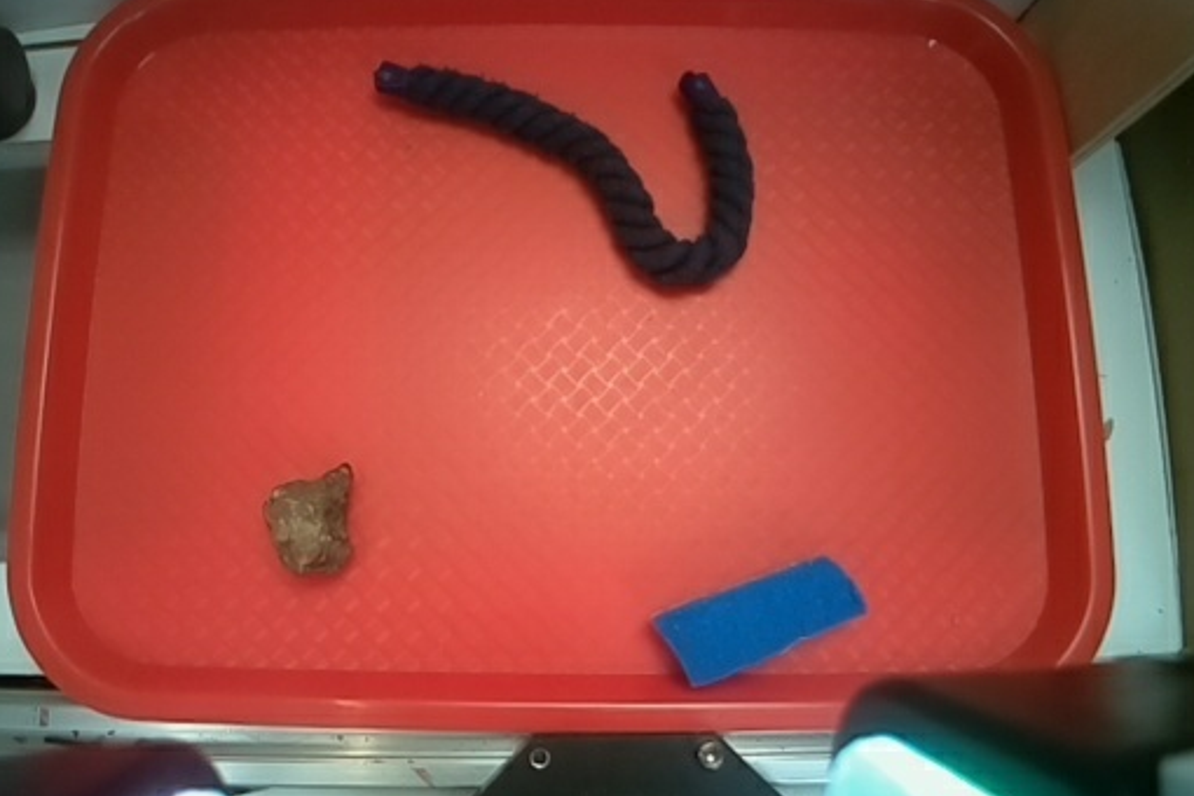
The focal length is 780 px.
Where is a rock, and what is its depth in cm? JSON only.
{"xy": [312, 520], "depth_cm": 25.9}
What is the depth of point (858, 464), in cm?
29.6
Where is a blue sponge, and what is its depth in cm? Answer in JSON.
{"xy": [757, 616], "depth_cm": 27.8}
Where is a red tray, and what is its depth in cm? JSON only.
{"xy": [541, 694], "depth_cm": 27.5}
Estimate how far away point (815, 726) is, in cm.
27.1
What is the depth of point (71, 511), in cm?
28.9
